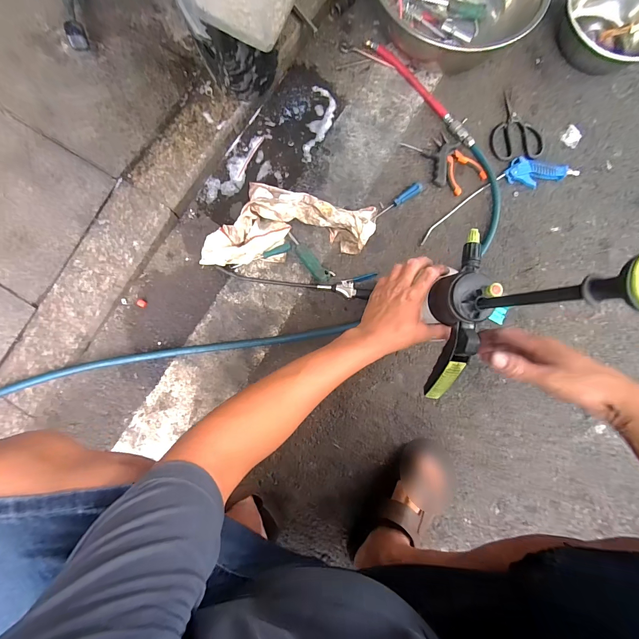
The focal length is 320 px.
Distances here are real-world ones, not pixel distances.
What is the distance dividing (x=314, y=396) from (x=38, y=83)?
83.7 cm

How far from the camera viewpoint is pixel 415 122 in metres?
0.75

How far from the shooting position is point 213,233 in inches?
26.60

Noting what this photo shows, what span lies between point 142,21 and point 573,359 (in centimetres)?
99.8

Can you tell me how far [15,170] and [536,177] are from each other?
1092 millimetres

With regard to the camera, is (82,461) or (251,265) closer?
(82,461)

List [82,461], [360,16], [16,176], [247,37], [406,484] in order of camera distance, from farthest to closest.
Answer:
[360,16], [16,176], [406,484], [247,37], [82,461]

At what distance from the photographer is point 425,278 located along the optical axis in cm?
43.3

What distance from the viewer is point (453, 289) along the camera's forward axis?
39.9cm

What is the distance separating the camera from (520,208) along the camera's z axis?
71.8 cm

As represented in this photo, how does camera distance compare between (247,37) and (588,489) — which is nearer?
(247,37)

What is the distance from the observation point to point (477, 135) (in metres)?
0.74

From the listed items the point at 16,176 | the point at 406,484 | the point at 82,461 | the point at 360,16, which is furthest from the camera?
the point at 360,16

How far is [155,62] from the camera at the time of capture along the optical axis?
677 mm

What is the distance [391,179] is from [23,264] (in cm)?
78.7

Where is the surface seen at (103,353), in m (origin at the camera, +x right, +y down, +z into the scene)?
(-0.446, 0.071, 0.658)

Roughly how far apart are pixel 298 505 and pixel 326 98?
34.86 inches

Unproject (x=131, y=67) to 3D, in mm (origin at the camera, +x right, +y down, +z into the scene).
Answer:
(-396, -529, 669)

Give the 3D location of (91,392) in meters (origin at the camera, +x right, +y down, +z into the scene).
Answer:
(-0.456, 0.146, 0.635)

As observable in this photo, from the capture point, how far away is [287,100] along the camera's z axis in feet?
2.40

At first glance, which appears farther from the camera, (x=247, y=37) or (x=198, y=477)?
(x=247, y=37)

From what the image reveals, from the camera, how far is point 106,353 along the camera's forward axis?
25.92 inches

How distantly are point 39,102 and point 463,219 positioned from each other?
35.85 inches
